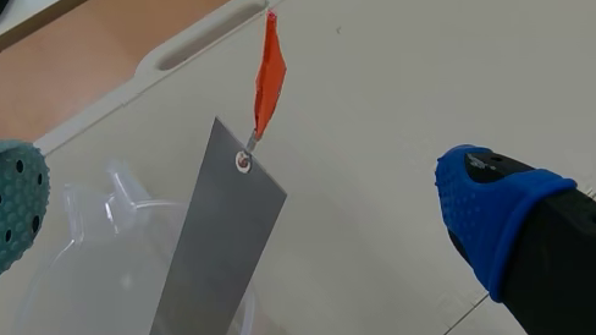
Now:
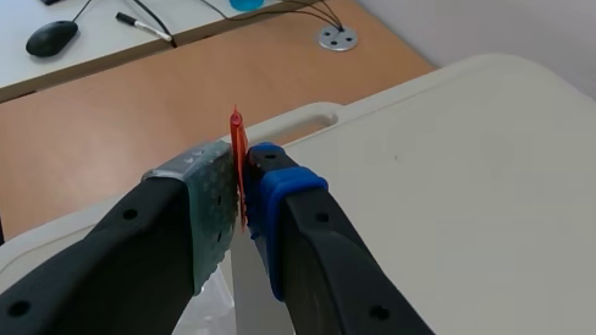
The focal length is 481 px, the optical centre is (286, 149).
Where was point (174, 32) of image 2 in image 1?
out of view
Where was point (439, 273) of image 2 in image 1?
[393, 138]
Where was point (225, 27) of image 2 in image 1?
out of view
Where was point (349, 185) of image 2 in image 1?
[288, 68]
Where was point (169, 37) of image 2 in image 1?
out of view
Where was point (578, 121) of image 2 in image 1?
out of view
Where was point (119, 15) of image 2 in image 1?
out of view
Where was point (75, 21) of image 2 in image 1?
out of view
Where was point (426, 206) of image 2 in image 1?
[373, 71]
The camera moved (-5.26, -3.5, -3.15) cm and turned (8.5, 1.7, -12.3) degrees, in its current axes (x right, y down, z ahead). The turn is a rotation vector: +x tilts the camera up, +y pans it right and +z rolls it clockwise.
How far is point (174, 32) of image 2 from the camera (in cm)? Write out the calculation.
Same point in image 1: out of view, so can't triangulate
Depth ≈ 85.9 cm
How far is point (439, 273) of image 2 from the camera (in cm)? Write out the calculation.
Same point in image 1: (393, 138)
Lens distortion: small
With the camera's turn undone = (393, 138) rotated by (-8.5, -1.7, 12.3) degrees = (372, 231)
Parallax in x = 372 − 439 = -67 px
Pixels from centre = 372 − 286 = 86 px
Depth = (focal length × move right − pixels from centre × move ahead) / parallax = (481 × (-5.26) − 86 × (-3.15)) / (-67) = (-2530.06 − (-270.9)) / (-67) = -2259.16 / (-67) = 33.7 cm
